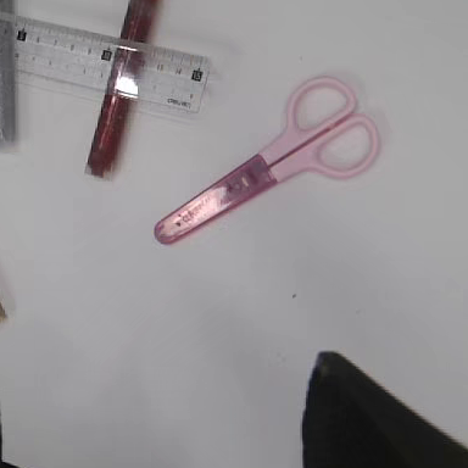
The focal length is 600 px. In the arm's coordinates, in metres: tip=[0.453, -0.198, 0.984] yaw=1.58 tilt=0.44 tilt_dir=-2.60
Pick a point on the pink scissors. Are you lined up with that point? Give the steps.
Pink scissors: pixel (293, 154)
Spot straight below the gripper: (229, 275)
Error right in the picture: about 0.032 m
Error up in the picture: about 0.063 m
Picture right, in the arm's axes = (cos(yaw), sin(yaw)) = (cos(1.58), sin(1.58)) = (-0.009, 1.000)
Picture up, in the arm's axes = (-sin(yaw), cos(yaw)) = (-1.000, -0.009)
Move = error right * picture right + error up * picture up = 0.032 * (-0.009, 1.000) + 0.063 * (-1.000, -0.009) = (-0.063, 0.031) m
Goal = tip + move = (0.453, -0.198) + (-0.063, 0.031) = (0.390, -0.167) m
Length of the move = sqrt((-0.063)^2 + 0.031^2) = 0.070 m
Lined up (within 0.02 m)? 0.070 >= 0.02, so no
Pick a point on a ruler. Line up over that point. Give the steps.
Ruler: pixel (55, 53)
Spot straight below the gripper: (229, 275)
Error right in the picture: about -0.093 m
Error up in the picture: about 0.120 m
Picture right, in the arm's axes = (cos(yaw), sin(yaw)) = (cos(1.58), sin(1.58)) = (-0.009, 1.000)
Picture up, in the arm's axes = (-sin(yaw), cos(yaw)) = (-1.000, -0.009)
Move = error right * picture right + error up * picture up = -0.093 * (-0.009, 1.000) + 0.120 * (-1.000, -0.009) = (-0.119, -0.094) m
Goal = tip + move = (0.453, -0.198) + (-0.119, -0.094) = (0.334, -0.292) m
Length of the move = sqrt((-0.119)^2 + (-0.094)^2) = 0.152 m
Lined up before moving (within 0.02 m)? 0.152 >= 0.02, so no
